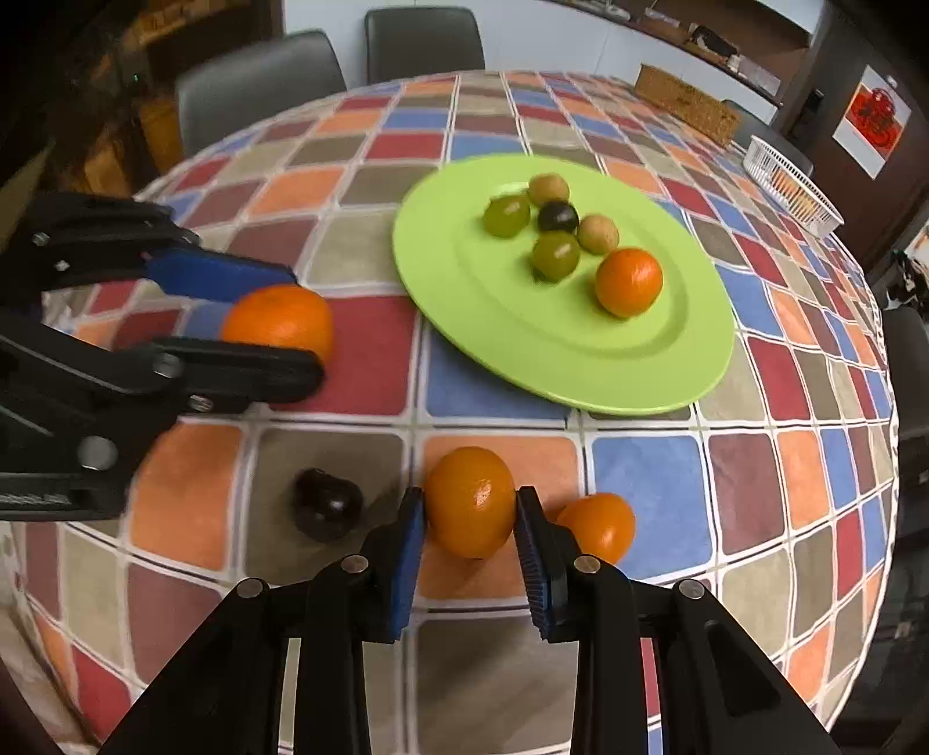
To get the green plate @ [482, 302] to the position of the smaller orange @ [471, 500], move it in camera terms 0.2 inches to the left, 3.1 inches down and 2.4 inches back.
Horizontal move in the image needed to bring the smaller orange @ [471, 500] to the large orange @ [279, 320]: left.
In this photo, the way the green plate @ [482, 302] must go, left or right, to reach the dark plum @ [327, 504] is left.
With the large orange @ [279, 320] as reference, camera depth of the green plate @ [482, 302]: farther.
